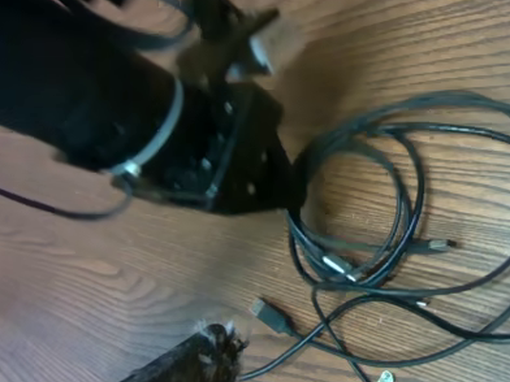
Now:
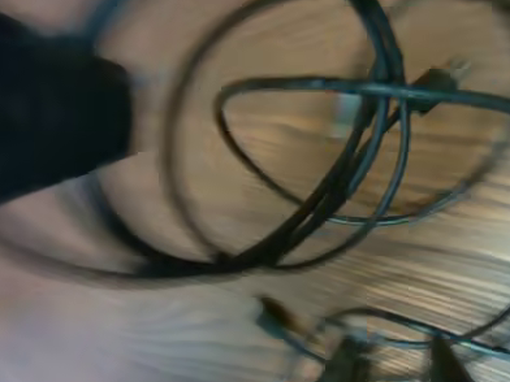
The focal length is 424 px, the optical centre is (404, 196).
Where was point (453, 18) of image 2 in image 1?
[454, 46]
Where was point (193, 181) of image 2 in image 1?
hidden
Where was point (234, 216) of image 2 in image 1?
hidden
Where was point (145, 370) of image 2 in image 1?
[145, 363]
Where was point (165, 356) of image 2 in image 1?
[168, 348]
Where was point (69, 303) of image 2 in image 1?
[69, 300]
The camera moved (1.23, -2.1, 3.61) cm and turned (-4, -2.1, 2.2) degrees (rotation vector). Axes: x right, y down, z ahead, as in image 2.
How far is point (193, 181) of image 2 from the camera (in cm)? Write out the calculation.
Same point in image 1: hidden, so can't triangulate
Depth ≈ 36.3 cm
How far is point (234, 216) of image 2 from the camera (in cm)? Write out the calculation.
Same point in image 1: hidden, so can't triangulate
Depth ≈ 33.4 cm
